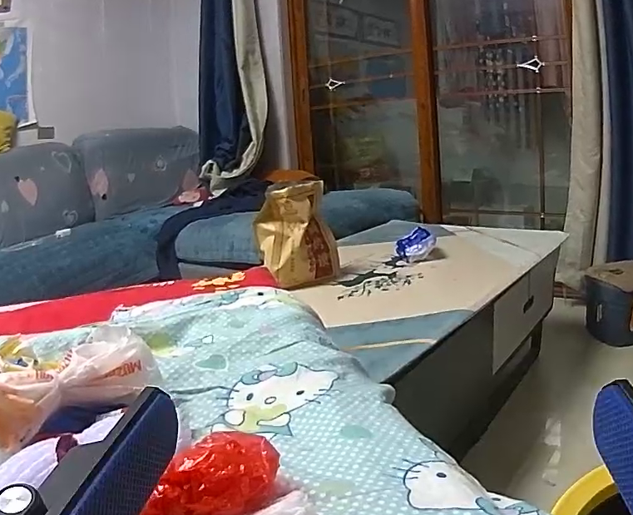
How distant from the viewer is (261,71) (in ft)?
9.280

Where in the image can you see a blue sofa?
[4, 243]

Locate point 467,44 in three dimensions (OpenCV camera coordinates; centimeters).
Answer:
(73.7, -107.4, 233.6)

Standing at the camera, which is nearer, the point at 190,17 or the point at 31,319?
the point at 31,319

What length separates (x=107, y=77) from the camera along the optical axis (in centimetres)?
309.1

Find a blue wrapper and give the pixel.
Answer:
(417, 243)

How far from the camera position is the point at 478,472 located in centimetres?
107.6

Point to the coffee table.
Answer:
[462,274]

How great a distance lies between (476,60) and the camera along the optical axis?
7.663ft

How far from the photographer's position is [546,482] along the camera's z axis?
99.1cm

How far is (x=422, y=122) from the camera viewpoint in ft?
8.209

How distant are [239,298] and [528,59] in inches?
83.13

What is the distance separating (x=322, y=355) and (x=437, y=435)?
0.598 metres

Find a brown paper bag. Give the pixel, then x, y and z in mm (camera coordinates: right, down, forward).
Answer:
[294, 237], at (-50, -46, 1191)

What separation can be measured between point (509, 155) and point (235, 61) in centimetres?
160.7

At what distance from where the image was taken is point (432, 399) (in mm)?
893

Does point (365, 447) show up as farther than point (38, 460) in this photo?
Yes

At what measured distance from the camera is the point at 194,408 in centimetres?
41.0

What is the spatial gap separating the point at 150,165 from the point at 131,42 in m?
0.964

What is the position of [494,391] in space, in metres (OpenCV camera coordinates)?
(0.452, 0.347, 1.232)

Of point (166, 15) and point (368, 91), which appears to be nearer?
point (368, 91)
